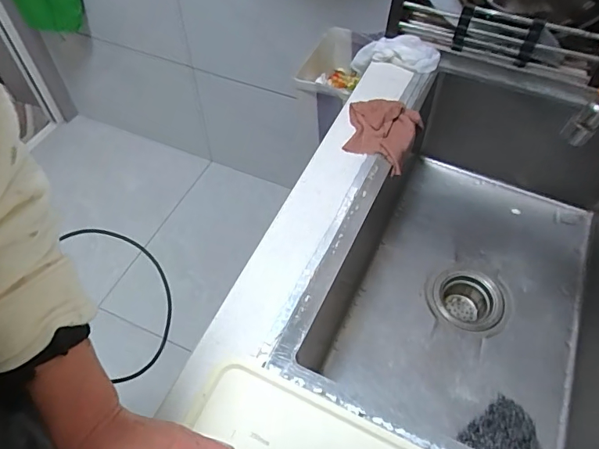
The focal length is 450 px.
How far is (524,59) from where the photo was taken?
2.275ft

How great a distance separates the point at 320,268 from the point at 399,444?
0.201 metres

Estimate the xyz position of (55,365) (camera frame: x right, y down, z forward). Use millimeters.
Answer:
(-179, 104, 331)

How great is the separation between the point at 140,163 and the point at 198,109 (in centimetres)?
35.0

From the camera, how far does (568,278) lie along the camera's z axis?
2.371ft

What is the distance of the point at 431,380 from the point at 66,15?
138.1 cm

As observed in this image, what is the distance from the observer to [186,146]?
65.42 inches

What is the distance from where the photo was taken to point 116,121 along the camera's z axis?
1.709 meters

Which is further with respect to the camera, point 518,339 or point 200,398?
point 518,339

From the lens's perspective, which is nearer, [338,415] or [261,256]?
[338,415]

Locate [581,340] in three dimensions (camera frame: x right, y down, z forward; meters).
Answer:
(0.429, 0.177, 0.685)

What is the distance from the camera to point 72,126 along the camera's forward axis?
5.733ft

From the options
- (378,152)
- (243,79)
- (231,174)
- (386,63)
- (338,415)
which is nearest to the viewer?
(338,415)

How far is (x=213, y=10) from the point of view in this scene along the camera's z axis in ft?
3.976

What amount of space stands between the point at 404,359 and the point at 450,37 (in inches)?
20.25

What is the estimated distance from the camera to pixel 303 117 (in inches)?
52.92

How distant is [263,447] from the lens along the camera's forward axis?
41.6cm

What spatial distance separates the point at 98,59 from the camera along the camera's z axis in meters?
1.494

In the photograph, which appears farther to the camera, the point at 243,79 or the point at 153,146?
the point at 153,146

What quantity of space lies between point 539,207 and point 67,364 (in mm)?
775

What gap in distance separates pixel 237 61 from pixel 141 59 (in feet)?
1.026

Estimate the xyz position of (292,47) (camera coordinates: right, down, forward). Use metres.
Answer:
(-0.019, -0.499, 1.268)

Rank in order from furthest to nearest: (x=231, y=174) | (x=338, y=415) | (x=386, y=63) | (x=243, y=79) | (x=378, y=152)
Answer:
1. (x=231, y=174)
2. (x=243, y=79)
3. (x=386, y=63)
4. (x=378, y=152)
5. (x=338, y=415)
